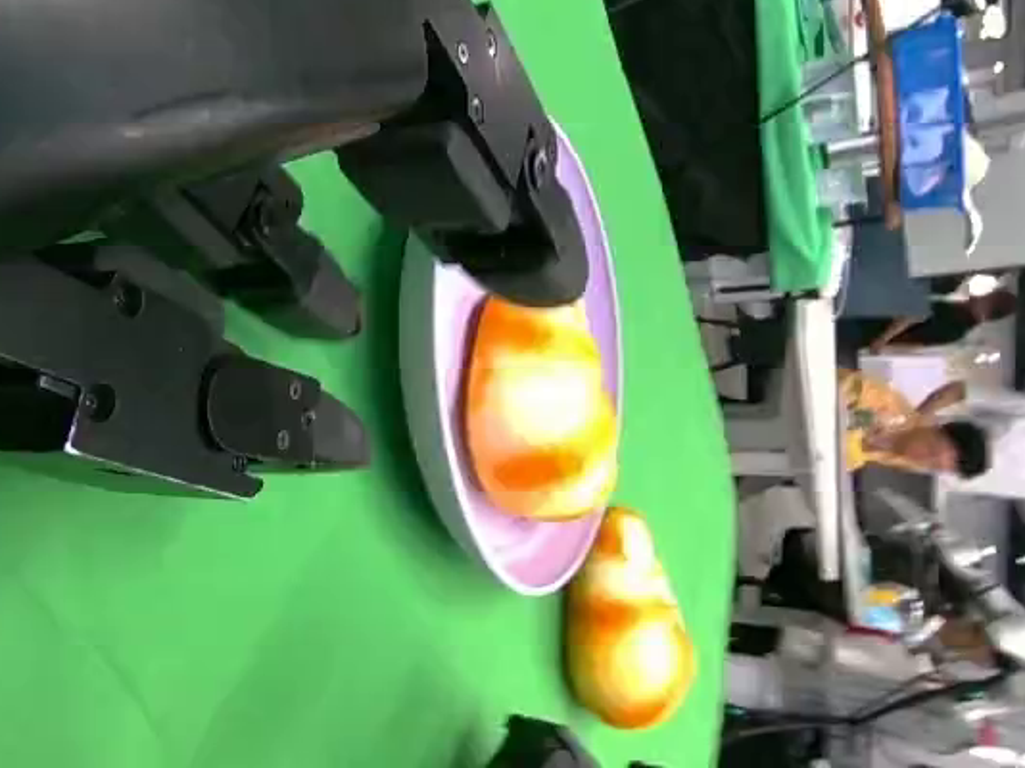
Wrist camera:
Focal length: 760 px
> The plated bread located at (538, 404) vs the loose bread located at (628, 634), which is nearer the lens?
plated bread
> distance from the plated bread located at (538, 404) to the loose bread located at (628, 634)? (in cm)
14.7
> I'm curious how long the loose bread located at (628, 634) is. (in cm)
10.0
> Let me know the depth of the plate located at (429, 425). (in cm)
23.1
